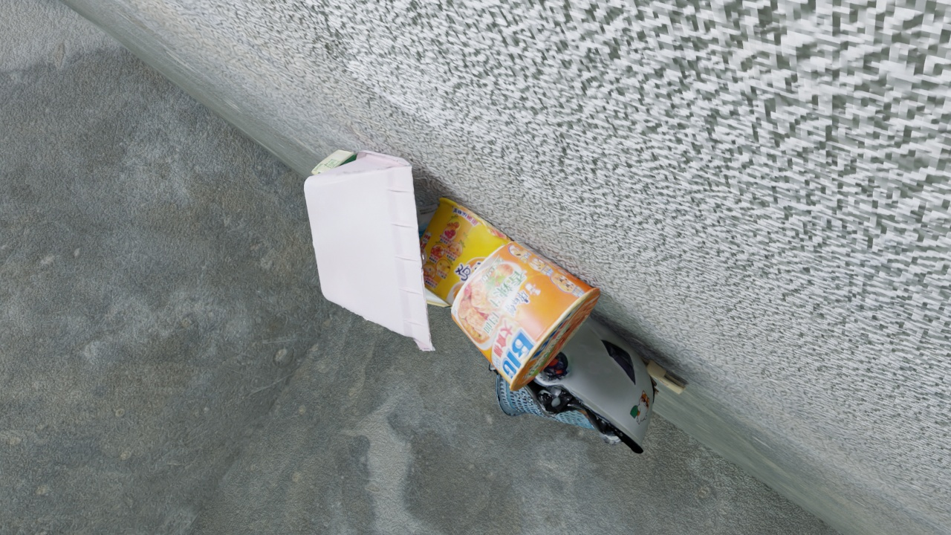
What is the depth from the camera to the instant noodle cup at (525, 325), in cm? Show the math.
Edge pixels: (592, 287), (510, 389)
Real span parallel to the image plane ≈ 15.0 cm
Span in pixels = sqrt((592 - 510)^2 + (389 - 287)^2) = 131 px
Focal length ≈ 680 px
Depth = focal length * real span / span in pixels = 680 * 15.0 / 131 = 77.9 cm
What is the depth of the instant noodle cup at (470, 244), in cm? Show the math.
Edge pixels: (485, 220), (428, 303)
Real span parallel to the image plane ≈ 12.9 cm
Span in pixels = sqrt((485 - 428)^2 + (303 - 220)^2) = 101 px
Depth = focal length * real span / span in pixels = 680 * 12.9 / 101 = 86.9 cm
